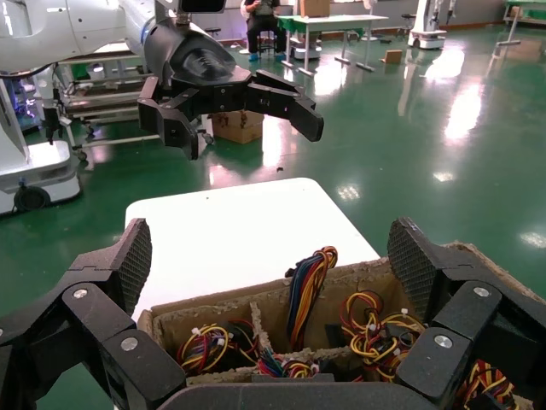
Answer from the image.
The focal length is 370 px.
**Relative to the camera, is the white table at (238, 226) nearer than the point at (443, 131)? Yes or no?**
yes

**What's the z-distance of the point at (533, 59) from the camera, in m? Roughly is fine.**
5.55 m

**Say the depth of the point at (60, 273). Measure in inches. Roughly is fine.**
74 in

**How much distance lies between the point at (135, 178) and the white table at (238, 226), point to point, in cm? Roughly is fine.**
201 cm

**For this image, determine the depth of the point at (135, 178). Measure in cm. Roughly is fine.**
271 cm

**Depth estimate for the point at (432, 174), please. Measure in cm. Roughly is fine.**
278 cm

